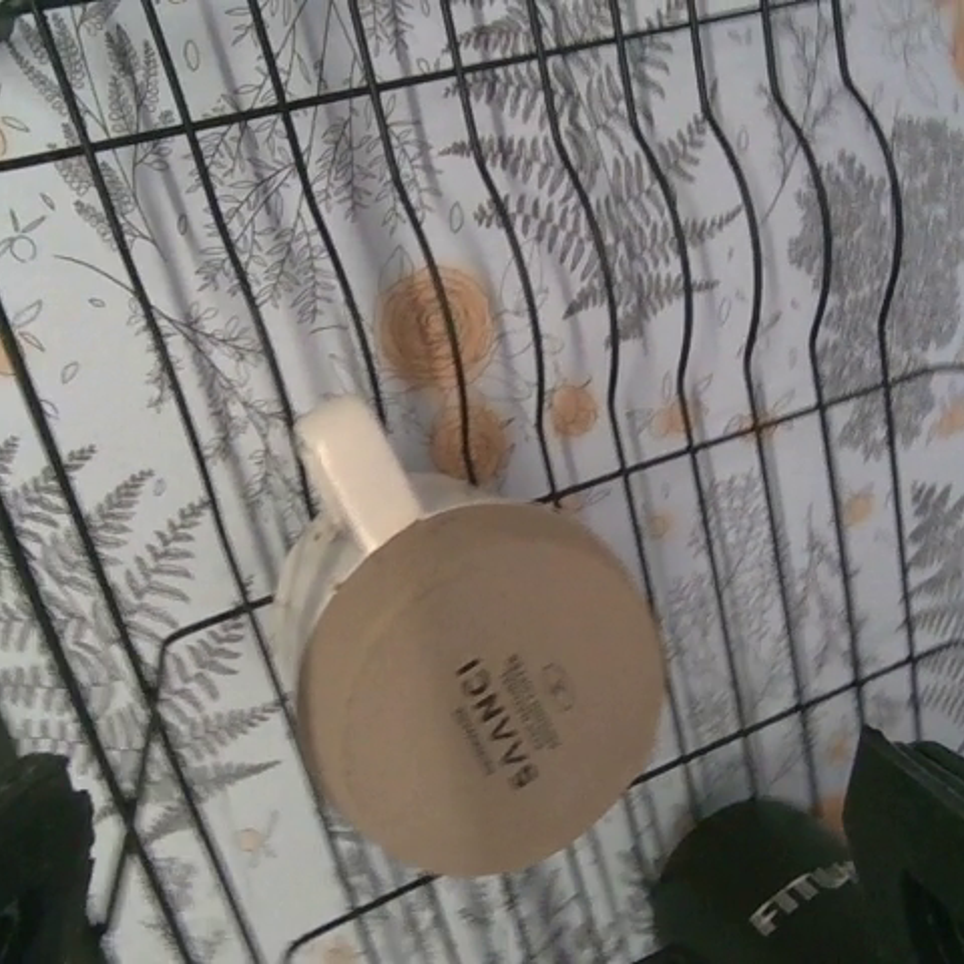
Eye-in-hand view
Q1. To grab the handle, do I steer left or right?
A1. left

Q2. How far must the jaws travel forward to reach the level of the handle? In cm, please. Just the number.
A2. 11.0

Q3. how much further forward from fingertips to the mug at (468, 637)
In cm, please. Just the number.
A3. 9.0

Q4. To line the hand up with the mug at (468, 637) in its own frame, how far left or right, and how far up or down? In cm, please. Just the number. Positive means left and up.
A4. (0.5, -4.2)

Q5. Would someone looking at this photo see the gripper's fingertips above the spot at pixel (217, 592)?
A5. no

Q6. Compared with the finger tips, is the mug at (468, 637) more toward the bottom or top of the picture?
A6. top

